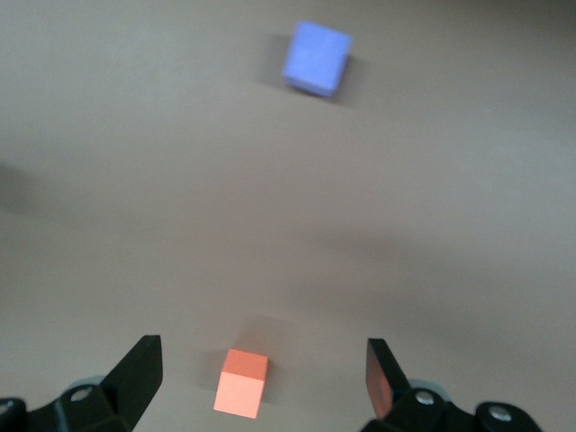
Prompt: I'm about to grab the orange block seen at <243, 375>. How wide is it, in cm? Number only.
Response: 6.3

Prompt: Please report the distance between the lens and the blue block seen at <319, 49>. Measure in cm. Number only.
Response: 38.9

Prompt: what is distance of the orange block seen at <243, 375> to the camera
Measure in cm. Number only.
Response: 48.3

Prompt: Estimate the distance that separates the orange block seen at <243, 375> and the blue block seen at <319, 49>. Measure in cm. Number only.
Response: 43.1

